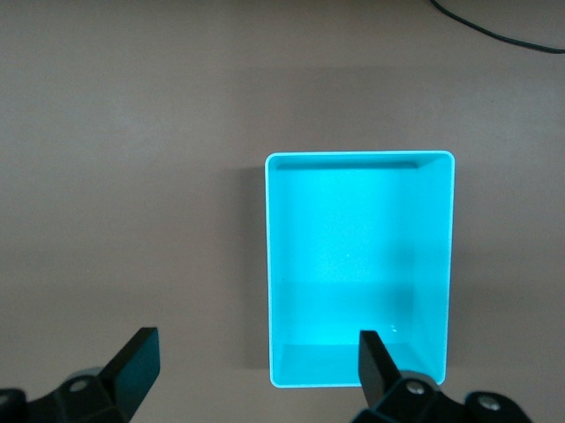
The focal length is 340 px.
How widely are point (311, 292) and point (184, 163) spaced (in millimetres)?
288

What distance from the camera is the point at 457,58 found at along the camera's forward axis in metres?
0.512

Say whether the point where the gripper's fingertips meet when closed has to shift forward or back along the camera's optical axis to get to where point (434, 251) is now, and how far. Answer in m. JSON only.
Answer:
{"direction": "forward", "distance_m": 0.316}

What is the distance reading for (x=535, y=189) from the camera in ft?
1.746

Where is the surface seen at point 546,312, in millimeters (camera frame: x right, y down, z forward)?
(428, 163, 554)

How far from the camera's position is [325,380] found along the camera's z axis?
18.47 inches

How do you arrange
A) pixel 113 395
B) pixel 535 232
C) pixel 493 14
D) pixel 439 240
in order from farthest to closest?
pixel 535 232 > pixel 493 14 > pixel 439 240 > pixel 113 395

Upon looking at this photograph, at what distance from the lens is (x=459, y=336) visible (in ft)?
1.834

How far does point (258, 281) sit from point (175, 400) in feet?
0.839

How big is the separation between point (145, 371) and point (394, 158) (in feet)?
1.432

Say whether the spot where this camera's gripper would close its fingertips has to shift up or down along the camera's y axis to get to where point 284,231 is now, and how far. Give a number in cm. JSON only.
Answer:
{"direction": "up", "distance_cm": 3.0}

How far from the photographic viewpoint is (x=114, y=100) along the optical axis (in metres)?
0.524

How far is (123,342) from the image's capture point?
567 millimetres

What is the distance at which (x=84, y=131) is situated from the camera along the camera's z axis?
1.737 feet

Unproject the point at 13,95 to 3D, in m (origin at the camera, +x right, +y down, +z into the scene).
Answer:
(-0.420, -0.182, 0.524)

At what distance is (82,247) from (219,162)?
26.4 centimetres

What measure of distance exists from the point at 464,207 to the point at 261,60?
390 millimetres

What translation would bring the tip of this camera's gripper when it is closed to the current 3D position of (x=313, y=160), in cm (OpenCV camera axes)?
(5.3, -13.6, 33.4)

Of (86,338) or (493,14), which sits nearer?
(493,14)

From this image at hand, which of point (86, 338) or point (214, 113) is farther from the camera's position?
point (86, 338)

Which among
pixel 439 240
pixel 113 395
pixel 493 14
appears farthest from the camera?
pixel 493 14

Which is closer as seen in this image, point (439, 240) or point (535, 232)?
point (439, 240)

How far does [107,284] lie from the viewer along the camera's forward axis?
557 millimetres

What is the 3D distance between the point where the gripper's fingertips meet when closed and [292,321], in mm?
414

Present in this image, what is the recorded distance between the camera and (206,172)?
0.535 m

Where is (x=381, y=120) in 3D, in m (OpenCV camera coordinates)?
(0.149, -0.142, 0.523)

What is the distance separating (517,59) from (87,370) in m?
0.851
